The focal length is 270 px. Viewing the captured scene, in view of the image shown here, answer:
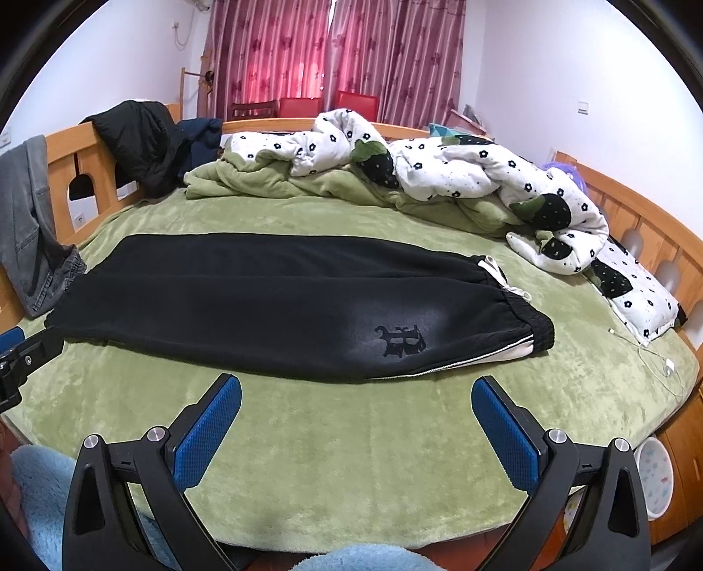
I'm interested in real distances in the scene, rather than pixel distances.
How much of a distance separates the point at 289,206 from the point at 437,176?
0.436 metres

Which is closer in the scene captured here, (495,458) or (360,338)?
(495,458)

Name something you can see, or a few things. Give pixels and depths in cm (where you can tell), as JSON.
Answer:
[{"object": "white bin", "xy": [655, 477]}, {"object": "dark emblem", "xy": [400, 341], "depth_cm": 35.3}, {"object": "white cable", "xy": [656, 359]}, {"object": "white flowered quilt", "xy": [462, 180], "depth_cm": 66.6}]

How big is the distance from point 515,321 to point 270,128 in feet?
3.699

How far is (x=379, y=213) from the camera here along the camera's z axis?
30.76 inches

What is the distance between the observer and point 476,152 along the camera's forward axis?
645 mm

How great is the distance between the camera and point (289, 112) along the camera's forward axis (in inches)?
72.23

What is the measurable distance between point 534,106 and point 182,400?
2.265 m

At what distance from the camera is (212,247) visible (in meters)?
0.523

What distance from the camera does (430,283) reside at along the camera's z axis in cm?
43.7

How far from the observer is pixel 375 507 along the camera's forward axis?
0.203 m

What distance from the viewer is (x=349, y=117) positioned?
751mm

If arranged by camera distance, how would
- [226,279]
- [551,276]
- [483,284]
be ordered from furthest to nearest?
[551,276], [483,284], [226,279]

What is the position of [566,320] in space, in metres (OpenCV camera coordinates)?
(0.460, 0.046, 0.466)

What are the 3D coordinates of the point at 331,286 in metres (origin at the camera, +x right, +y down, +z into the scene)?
(-0.039, -0.021, 0.415)

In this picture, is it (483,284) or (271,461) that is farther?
(483,284)

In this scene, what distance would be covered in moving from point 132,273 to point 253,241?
0.285m

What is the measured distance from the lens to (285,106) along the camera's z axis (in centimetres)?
181.7
